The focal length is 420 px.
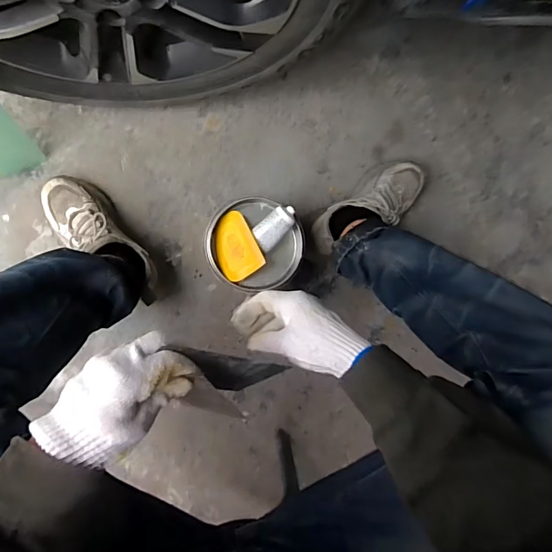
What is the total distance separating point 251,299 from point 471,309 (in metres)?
0.269

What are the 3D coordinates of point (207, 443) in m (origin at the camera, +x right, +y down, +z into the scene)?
(-0.127, 0.302, 0.785)

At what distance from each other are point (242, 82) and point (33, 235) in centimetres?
45.4

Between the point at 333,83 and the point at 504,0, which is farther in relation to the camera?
the point at 333,83

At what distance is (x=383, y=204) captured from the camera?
2.378 ft

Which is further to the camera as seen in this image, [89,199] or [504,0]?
[89,199]

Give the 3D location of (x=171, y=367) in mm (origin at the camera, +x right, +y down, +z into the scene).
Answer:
(-90, 77, 360)

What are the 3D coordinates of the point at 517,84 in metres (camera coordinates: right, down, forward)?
(0.478, -0.384, 0.872)

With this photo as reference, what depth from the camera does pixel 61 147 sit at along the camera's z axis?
2.360ft

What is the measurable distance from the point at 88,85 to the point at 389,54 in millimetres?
565

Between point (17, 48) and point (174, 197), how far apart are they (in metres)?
0.324

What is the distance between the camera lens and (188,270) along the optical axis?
2.523ft

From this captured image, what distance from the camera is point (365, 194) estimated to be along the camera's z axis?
2.450 feet

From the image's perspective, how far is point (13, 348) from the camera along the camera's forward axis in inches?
15.73

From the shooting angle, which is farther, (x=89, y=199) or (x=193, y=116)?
(x=193, y=116)

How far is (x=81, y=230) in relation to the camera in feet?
2.169

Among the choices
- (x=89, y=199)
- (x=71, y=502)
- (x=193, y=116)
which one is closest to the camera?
(x=71, y=502)

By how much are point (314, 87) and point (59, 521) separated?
77.5cm

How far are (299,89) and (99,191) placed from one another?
418 millimetres

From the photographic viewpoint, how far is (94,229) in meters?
0.642

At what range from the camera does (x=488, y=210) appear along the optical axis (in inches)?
34.28

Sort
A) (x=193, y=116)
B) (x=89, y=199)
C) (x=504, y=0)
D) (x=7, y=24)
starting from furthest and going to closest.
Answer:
(x=193, y=116) → (x=89, y=199) → (x=504, y=0) → (x=7, y=24)

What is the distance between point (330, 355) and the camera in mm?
437
